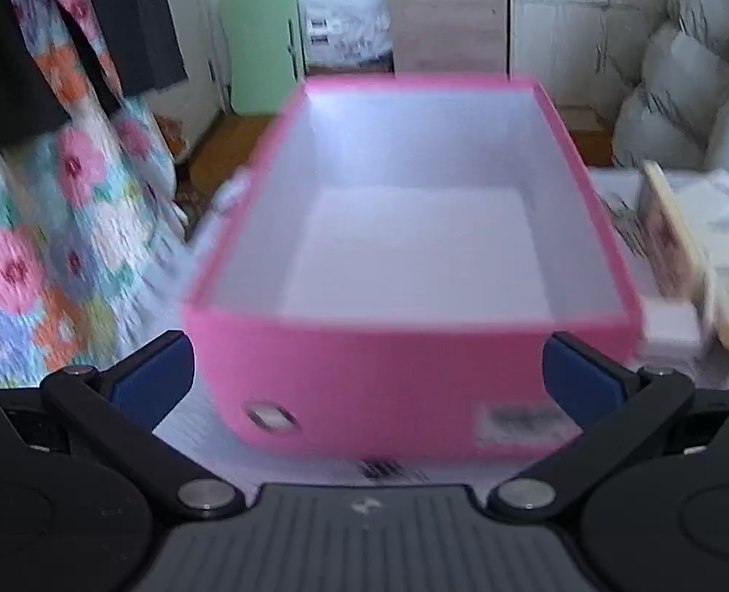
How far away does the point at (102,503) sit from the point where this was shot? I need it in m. Depth: 0.058 metres.
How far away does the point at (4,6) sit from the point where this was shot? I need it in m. Depth: 0.721 metres.
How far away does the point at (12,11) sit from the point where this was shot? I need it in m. Depth: 0.742 metres.
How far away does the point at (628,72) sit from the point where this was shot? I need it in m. Depth: 1.224 metres.
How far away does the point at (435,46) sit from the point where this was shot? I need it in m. Depth: 1.901 metres.
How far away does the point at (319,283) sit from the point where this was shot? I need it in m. Depth: 0.412 metres.
